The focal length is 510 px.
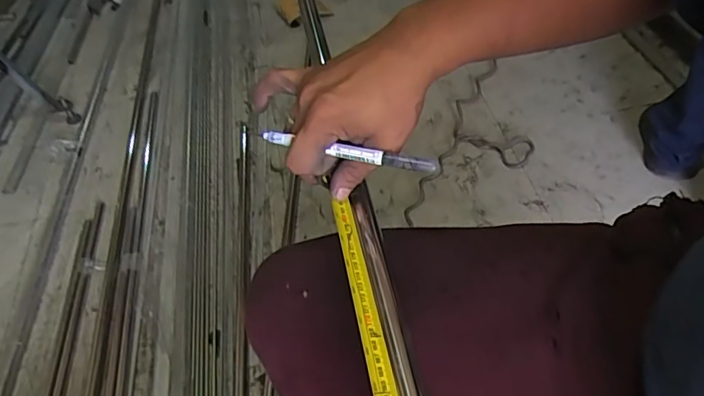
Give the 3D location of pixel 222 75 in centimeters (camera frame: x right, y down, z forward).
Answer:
(-39.8, -37.8, 163.4)

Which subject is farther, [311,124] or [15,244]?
[15,244]

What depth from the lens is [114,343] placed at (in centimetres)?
105.1

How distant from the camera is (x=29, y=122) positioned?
4.808ft

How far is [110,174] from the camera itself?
136.7cm

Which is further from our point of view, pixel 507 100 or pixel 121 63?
pixel 121 63

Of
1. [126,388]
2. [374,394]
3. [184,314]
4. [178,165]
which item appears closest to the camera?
[374,394]

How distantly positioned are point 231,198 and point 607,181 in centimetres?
92.1

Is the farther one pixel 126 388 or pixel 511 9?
pixel 126 388

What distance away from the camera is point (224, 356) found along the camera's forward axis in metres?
1.020

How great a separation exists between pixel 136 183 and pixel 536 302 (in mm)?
1187

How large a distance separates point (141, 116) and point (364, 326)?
1348mm

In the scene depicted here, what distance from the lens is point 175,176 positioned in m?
1.341

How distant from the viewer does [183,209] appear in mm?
1265

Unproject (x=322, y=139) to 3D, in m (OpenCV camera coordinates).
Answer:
(-0.022, -0.046, 0.406)

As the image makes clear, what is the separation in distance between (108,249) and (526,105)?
110.8 centimetres

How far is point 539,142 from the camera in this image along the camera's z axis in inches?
51.67

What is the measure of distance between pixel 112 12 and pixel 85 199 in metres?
0.876

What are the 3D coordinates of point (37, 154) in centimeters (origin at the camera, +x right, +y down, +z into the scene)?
(-80.8, -11.1, 139.4)

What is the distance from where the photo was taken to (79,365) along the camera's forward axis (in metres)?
1.028

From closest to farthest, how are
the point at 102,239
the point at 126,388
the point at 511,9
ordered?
the point at 511,9, the point at 126,388, the point at 102,239

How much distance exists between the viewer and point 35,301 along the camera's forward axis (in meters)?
1.128

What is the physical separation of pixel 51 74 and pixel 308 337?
5.240 feet
